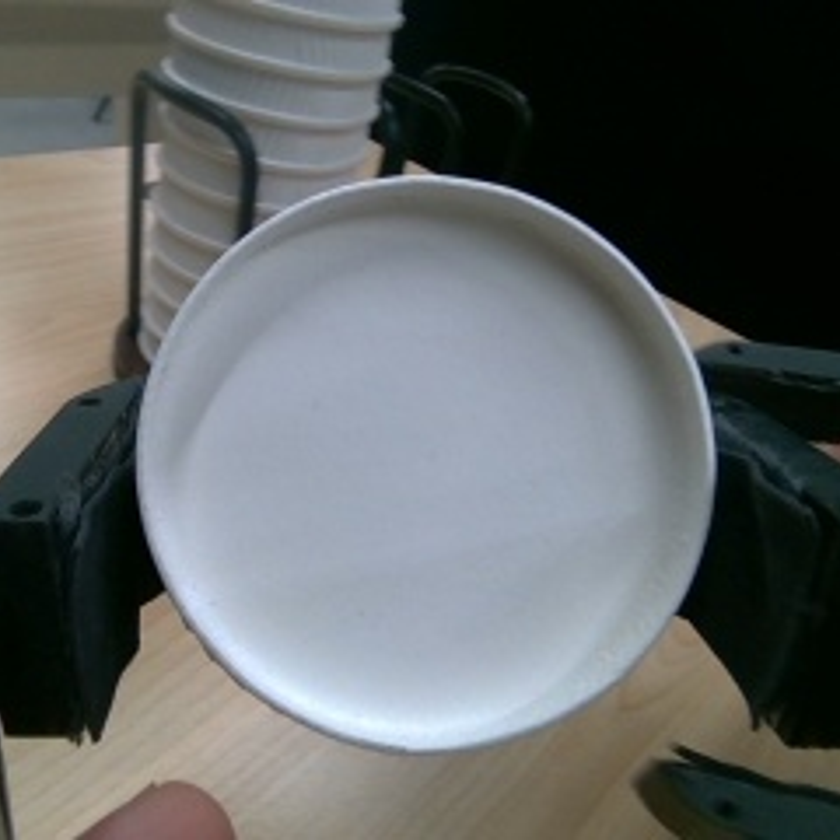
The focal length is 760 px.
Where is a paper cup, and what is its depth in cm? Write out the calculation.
Location: (428, 460)
Endpoints: (223, 260), (629, 666)
Span in the image = √((629 − 223)² + (666 − 260)²) = 574 px
True span ≈ 6.3 cm
Depth = focal length × true span / span in the image = 760 × 6.3 / 574 = 8.3 cm
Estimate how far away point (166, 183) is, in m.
0.277
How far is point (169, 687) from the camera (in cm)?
21.9
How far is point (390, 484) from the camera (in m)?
0.090
